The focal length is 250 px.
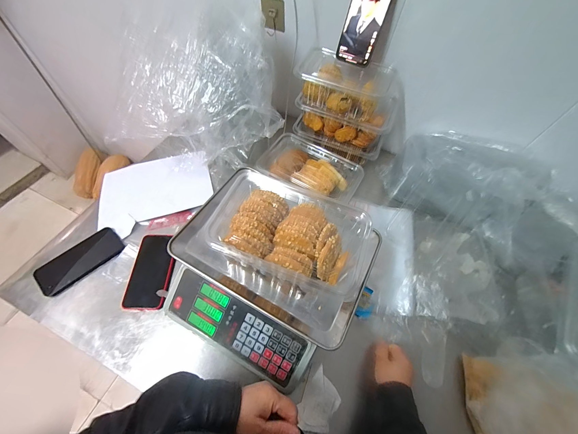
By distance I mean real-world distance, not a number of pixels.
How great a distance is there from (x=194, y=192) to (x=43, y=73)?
1325mm

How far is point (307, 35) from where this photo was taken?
634 millimetres

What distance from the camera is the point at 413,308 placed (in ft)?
1.745

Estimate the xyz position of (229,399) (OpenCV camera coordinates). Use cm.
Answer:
(-7.0, 21.5, 29.8)

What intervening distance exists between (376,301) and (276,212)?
0.981 ft

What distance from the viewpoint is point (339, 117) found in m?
0.610

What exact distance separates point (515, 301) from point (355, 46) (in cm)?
66.5

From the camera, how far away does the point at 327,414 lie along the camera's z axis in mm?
429

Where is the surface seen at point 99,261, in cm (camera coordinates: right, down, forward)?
(-40.8, 9.6, 54.3)

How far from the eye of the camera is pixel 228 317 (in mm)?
441

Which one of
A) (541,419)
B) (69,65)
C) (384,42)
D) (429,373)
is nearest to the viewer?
(541,419)

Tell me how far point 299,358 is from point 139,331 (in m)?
0.312

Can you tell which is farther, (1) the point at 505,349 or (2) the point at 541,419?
(1) the point at 505,349

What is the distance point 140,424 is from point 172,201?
0.499 meters

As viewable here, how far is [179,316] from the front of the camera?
0.463m

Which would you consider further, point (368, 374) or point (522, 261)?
point (522, 261)

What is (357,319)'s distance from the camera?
517 millimetres

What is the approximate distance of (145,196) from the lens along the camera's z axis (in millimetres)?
653

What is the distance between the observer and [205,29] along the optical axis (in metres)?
0.463

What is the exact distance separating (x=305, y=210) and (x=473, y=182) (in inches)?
16.71

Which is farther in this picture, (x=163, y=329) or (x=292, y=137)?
(x=292, y=137)

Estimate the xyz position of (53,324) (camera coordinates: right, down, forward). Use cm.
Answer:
(-44.9, 20.5, 48.1)

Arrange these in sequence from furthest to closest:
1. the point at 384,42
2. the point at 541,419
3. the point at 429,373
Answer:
the point at 384,42, the point at 429,373, the point at 541,419
